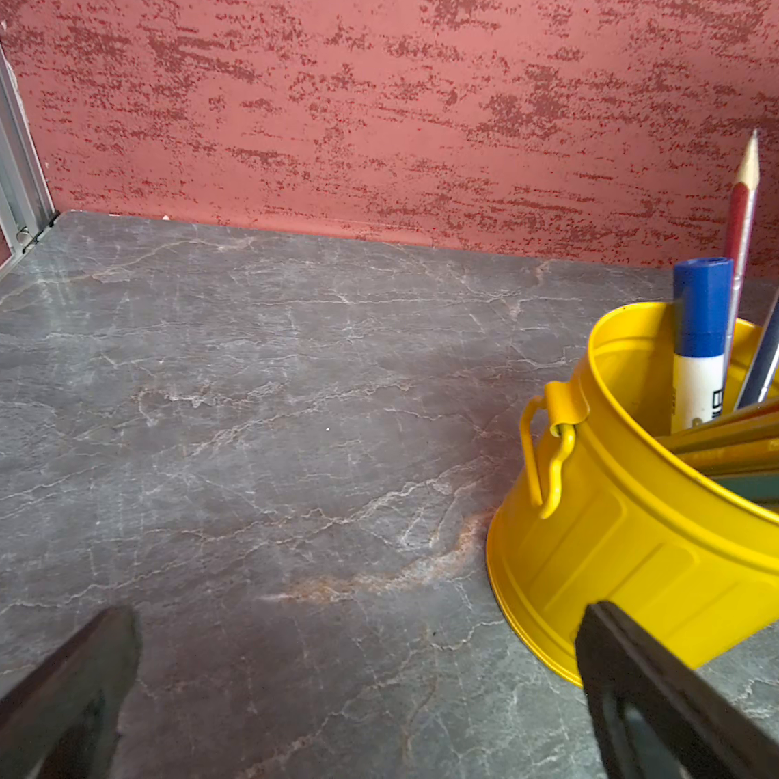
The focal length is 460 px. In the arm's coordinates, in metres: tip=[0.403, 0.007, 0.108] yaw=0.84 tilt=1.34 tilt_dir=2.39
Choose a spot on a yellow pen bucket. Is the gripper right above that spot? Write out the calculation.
Yellow pen bucket: at (615, 524)
Spot straight below the gripper: (324, 755)
Error right in the picture ≈ 0.078 m
Error up in the picture ≈ 0.037 m
Picture right, in the arm's axes = (cos(yaw), sin(yaw)) = (cos(0.84), sin(0.84)) = (0.667, 0.745)
Picture up, in the arm's axes = (-sin(yaw), cos(yaw)) = (-0.745, 0.667)
Move = error right * picture right + error up * picture up = 0.078 * (0.667, 0.745) + 0.037 * (-0.745, 0.667) = (0.024, 0.083) m
Target = tip + move = (0.403, 0.007) + (0.024, 0.083) = (0.427, 0.090) m
Length of the move = sqrt(0.024^2 + 0.083^2) = 0.086 m
Lined up (within 0.02 m)? 0.086 >= 0.02, so no
